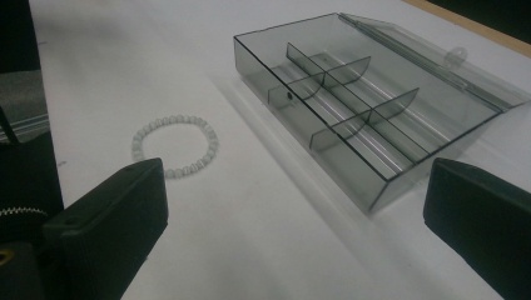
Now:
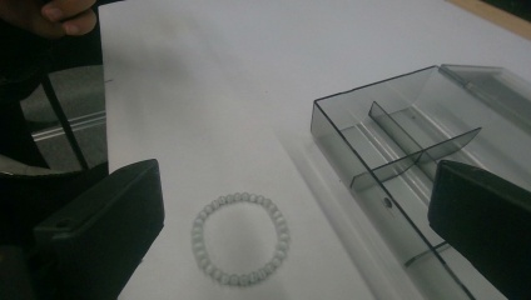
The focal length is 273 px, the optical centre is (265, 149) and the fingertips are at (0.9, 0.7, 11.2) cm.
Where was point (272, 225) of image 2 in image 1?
[203, 137]
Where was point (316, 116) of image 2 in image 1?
[237, 50]
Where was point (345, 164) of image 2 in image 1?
[262, 84]
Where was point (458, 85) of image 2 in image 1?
[352, 25]
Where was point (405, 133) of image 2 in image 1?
[314, 63]
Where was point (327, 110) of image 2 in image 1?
[247, 45]
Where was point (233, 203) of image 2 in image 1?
[169, 124]
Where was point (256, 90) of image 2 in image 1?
[189, 45]
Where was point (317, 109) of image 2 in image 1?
[238, 43]
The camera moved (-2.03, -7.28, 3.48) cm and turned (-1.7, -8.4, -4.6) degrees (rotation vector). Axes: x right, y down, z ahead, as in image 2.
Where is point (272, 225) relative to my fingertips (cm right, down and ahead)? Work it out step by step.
In image 1: (203, 137)
Lens distortion: small
Without the rotation = (203, 137) rotated by (1.7, 8.4, 4.6) degrees = (245, 126)
Disparity in y = 126 - 225 = -99 px
Pixels from centre = 126 - 149 = -23 px
Depth = (focal length * move down - pixels from centre * move ahead) / disparity = (273 * (-7.28) - (-23) * 3.48) / (-99) = (-1987.44 - (-80.04)) / (-99) = -1907.4 / (-99) = 19.3 cm
Right of the camera = (x - centre x) * depth / focal length = (272 - 265) * 19.3 / 273 = 0.5 cm
Down from the camera = (y - centre y) * depth / focal length = (225 - 149) * 19.3 / 273 = 5.4 cm
Offset = (right, down, depth) - fingertips = (0.5, 5.4, 19.3) - (0.9, 0.7, 11.2) = (-0.4, 4.7, 8.1) cm
Would closing now pinch that exact spot? no
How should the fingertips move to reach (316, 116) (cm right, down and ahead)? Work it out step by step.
In image 1: (237, 50)
Lens distortion: small
Without the rotation = (237, 50) rotated by (1.7, 8.4, 4.6) degrees = (285, 41)
Disparity in y = 41 - 116 = -75 px
Pixels from centre = 41 - 149 = -108 px
Depth = (focal length * move down - pixels from centre * move ahead) / disparity = (273 * (-7.28) - (-108) * 3.48) / (-75) = (-1987.44 - (-375.84)) / (-75) = -1611.6 / (-75) = 21.5 cm
Right of the camera = (x - centre x) * depth / focal length = (316 - 265) * 21.5 / 273 = 4.0 cm
Down from the camera = (y - centre y) * depth / focal length = (116 - 149) * 21.5 / 273 = -2.6 cm
Offset = (right, down, depth) - fingertips = (4.0, -2.6, 21.5) - (0.9, 0.7, 11.2) = (3.1, -3.3, 10.3) cm
Would closing now pinch that exact spot? no
